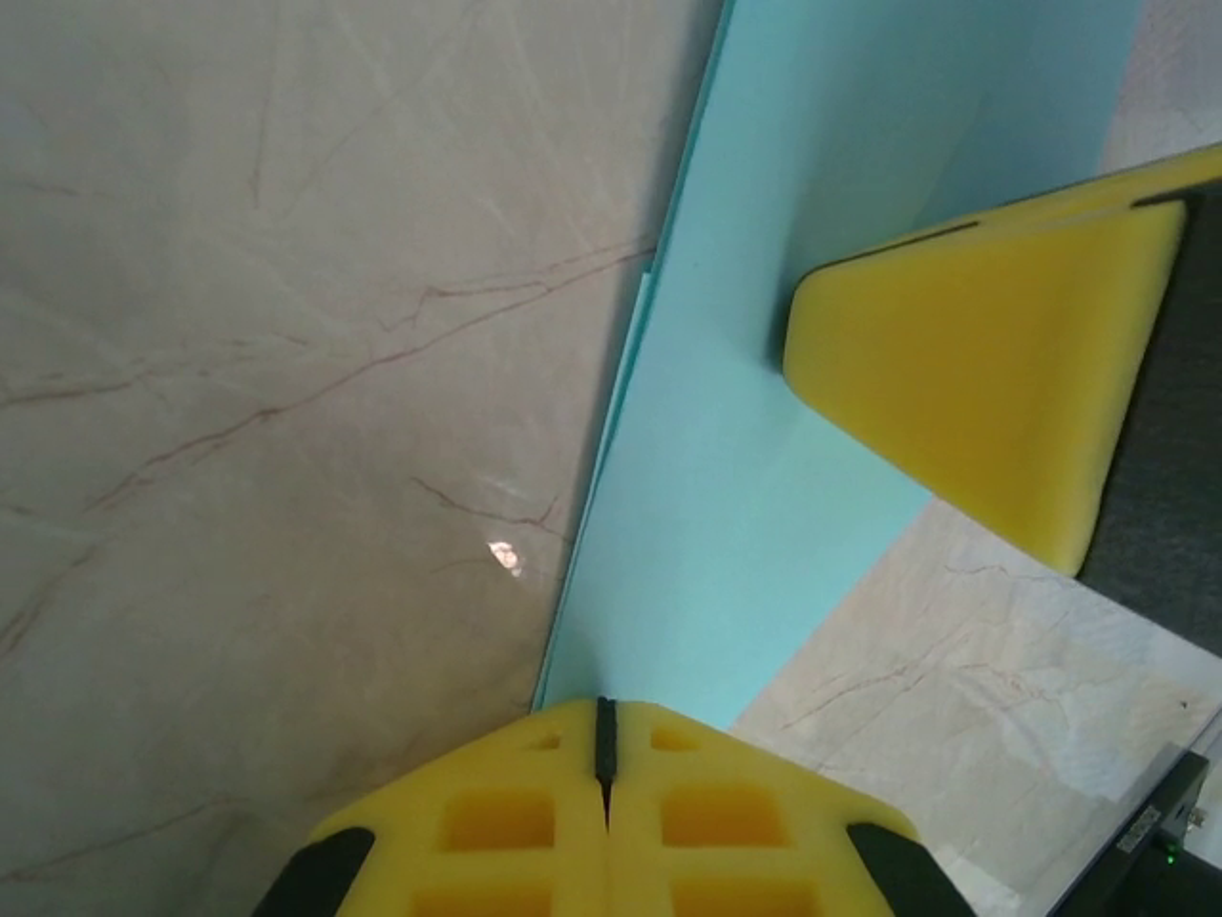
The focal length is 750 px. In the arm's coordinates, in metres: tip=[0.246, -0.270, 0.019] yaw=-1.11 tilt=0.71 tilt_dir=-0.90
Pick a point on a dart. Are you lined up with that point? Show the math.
Dart: at (764, 497)
Spot straight below the gripper: (589, 732)
Offset right in the image ≈ 0.030 m
Offset up in the image ≈ 0.024 m
Image right, in the arm's axes = (cos(yaw), sin(yaw)) = (cos(-1.11), sin(-1.11)) = (0.445, -0.896)
Image up, in the arm's axes = (-sin(yaw), cos(yaw)) = (0.896, 0.445)
Move = offset right × image right + offset up × image up = 0.030 × (0.445, -0.896) + 0.024 × (0.896, 0.445) = (0.035, -0.016) m
Goal = tip + move = (0.246, -0.270) + (0.035, -0.016) = (0.281, -0.286) m
Distance to move = √(0.035² + (-0.016)²) = 0.038 m
Lined up (within 0.02 m)? 0.038 ≥ 0.02, so no
